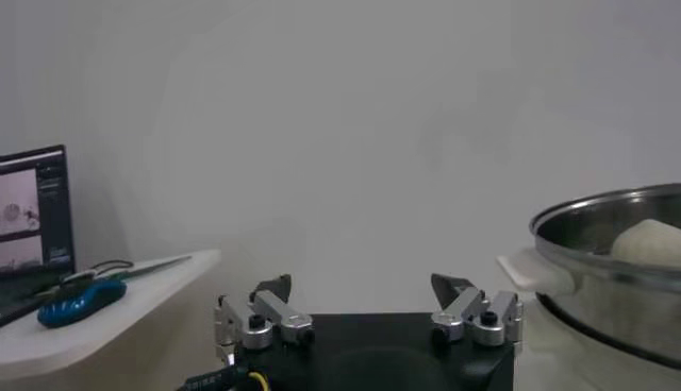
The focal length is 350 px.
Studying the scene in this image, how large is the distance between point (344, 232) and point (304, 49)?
357 mm

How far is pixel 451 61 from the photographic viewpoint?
62.4cm

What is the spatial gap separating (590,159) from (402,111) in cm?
33.7

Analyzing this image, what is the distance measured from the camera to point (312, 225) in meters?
0.701

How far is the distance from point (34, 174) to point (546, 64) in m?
0.991

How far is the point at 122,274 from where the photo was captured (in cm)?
57.6

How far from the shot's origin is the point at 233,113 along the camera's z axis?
696 mm

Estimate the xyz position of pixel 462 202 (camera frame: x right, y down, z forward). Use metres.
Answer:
(0.226, 0.002, 0.652)

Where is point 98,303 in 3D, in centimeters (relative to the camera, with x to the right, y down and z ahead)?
(-29.5, 12.4, 42.4)

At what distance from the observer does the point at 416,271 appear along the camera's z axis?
68.4 cm

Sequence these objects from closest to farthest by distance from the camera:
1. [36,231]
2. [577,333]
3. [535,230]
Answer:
[577,333] → [535,230] → [36,231]

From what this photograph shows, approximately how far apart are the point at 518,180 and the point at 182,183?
66.0cm

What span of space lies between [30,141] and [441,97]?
2.925 feet

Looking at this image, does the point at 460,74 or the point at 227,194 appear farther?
the point at 227,194

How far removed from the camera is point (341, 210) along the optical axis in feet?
2.257

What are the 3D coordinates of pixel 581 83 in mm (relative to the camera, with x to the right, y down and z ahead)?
(413, -202, 596)

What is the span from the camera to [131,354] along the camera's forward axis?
2.651ft

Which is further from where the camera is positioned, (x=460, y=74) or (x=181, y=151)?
(x=181, y=151)

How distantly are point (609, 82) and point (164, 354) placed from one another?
1.039 meters

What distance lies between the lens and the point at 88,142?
29.76 inches

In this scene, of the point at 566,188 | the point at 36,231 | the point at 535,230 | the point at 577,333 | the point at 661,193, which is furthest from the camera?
the point at 36,231

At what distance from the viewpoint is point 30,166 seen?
2.295 ft

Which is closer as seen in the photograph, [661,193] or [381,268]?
[661,193]
